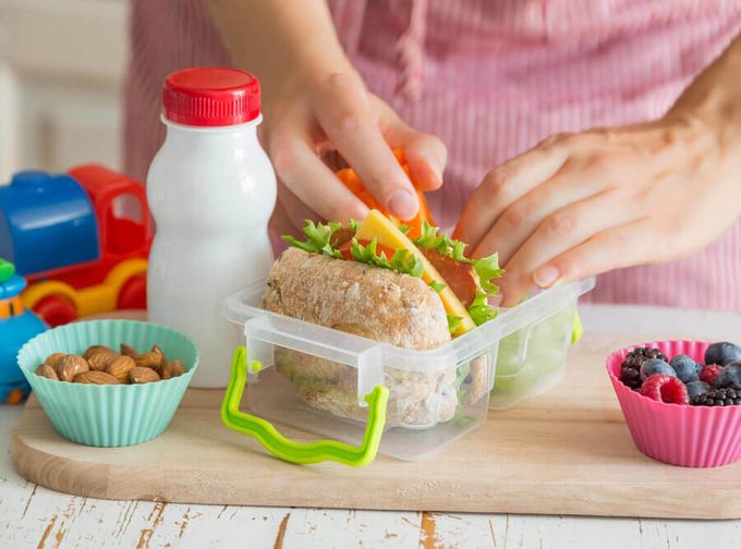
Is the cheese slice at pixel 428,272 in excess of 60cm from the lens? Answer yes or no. yes
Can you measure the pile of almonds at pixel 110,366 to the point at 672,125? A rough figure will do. approx. 31cm
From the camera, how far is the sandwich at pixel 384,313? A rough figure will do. approx. 76cm
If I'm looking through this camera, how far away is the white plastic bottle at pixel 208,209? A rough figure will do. approx. 82cm
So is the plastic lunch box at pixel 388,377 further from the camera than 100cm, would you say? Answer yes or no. no
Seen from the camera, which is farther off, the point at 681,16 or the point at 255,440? the point at 681,16
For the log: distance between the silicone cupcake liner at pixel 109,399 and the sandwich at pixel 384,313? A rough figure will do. approx. 11cm
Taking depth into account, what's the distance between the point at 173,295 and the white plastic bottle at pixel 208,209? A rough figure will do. approx. 4cm
